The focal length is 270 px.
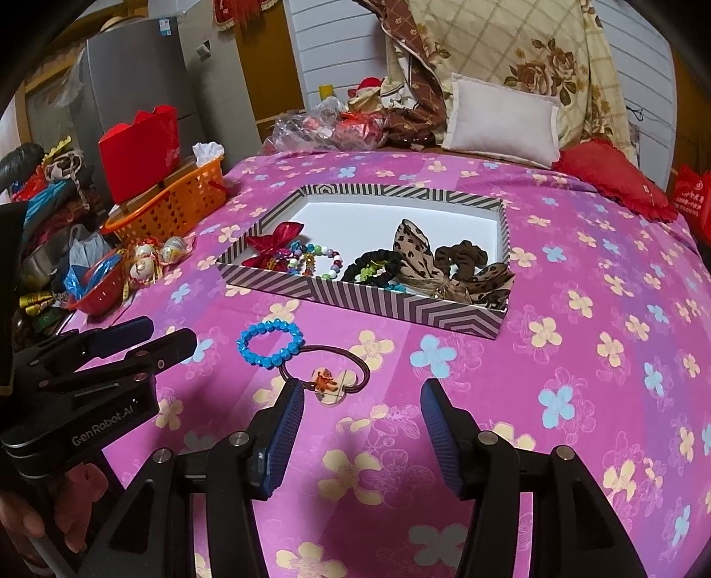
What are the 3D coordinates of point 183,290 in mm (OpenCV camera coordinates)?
(-259, -38, 347)

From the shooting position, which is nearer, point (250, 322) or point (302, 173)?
point (250, 322)

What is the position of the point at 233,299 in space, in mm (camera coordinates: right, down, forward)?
(-151, -19, 310)

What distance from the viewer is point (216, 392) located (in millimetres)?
224

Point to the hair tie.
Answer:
(331, 379)

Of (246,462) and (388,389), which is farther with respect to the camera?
(388,389)

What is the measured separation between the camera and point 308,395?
8.35 inches

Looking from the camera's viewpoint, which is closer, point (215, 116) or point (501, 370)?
point (501, 370)

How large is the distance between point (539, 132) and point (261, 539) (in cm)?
111.0

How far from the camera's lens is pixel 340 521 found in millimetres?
143

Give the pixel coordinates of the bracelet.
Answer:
[270,345]

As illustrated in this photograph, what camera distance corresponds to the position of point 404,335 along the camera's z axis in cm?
24.0

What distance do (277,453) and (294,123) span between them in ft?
3.479

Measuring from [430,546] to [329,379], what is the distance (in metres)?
0.148

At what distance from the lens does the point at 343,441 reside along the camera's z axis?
0.601 feet

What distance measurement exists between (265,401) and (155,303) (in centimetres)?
28.3

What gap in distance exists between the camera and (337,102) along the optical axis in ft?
2.723

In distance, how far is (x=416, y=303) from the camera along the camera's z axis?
22.4 centimetres

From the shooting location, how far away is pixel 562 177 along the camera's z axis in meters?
0.424
